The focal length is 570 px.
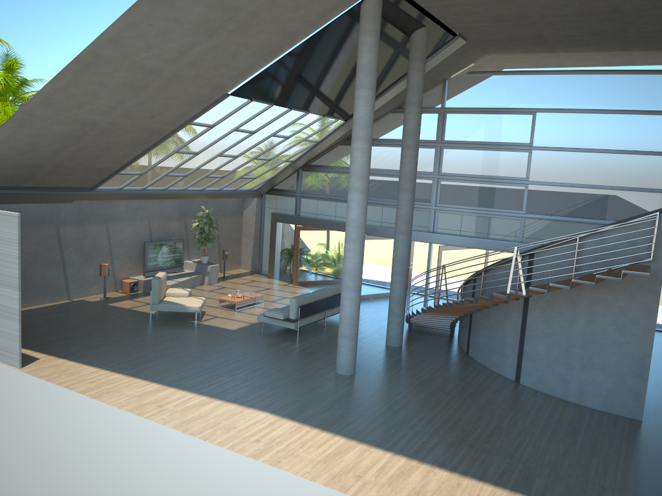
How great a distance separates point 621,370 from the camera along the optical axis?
9.71m

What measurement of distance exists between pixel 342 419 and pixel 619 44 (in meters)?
10.6

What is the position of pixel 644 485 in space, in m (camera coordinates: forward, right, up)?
(7.52, 4.11, -3.12)

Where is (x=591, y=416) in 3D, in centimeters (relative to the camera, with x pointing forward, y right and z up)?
(970, 440, -285)

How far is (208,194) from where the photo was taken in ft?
57.8

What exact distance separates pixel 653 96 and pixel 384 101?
656 cm

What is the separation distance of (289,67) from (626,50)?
8.20 metres

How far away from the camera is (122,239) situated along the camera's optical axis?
16.4 meters

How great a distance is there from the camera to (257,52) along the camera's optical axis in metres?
10.5

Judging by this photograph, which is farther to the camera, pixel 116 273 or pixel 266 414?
pixel 116 273

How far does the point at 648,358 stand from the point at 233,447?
686 cm

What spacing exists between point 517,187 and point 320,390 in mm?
8361

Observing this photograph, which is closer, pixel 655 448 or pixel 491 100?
pixel 655 448

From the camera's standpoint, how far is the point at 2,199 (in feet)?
40.6

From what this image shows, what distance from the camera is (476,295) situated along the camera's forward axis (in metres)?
12.4

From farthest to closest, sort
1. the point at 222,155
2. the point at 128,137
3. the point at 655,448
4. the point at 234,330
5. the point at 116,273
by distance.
the point at 116,273, the point at 222,155, the point at 234,330, the point at 128,137, the point at 655,448

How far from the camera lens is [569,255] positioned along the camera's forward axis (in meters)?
10.1

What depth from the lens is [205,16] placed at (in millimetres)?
8853

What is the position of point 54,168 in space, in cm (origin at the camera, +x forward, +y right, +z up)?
(1212, -584, 169)

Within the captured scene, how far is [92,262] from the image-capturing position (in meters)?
15.6

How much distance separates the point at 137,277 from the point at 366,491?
11860 mm

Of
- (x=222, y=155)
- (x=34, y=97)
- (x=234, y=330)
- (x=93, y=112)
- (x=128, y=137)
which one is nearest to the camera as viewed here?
(x=34, y=97)

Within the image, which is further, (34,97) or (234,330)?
(234,330)
